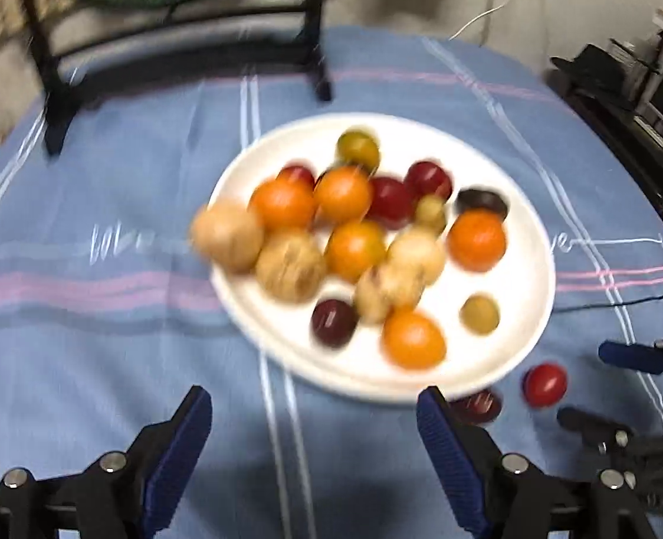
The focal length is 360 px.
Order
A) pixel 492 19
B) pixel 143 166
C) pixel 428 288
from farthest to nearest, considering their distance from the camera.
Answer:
pixel 492 19 > pixel 143 166 > pixel 428 288

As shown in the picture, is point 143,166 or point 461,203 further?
point 143,166

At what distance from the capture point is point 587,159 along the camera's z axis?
0.382 m

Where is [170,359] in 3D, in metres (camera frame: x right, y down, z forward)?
(-0.099, 0.055, 0.203)

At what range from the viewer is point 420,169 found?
0.269 meters

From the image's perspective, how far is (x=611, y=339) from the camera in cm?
24.0

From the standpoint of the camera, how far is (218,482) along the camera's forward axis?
0.165 metres

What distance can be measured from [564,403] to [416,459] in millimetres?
121

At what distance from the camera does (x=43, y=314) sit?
0.200 metres

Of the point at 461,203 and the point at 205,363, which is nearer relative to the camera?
the point at 205,363

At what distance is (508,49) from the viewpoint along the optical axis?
0.995m

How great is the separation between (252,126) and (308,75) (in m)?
0.133

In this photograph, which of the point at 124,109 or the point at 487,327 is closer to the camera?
the point at 487,327

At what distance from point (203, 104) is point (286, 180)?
0.227 metres

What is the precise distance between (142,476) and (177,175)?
283 millimetres

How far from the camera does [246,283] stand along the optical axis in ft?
0.723

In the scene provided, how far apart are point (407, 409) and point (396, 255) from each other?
3.77 inches

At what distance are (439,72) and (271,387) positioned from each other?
475mm

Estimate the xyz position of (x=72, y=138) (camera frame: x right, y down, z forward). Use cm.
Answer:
(-31.2, -16.8, 33.9)

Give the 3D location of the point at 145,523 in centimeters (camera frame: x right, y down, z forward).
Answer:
(-3.8, 5.3, 5.4)

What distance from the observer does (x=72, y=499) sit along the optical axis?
0.056m

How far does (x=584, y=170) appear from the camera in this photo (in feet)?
1.195

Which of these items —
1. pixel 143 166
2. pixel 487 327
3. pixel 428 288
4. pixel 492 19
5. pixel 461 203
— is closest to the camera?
pixel 487 327
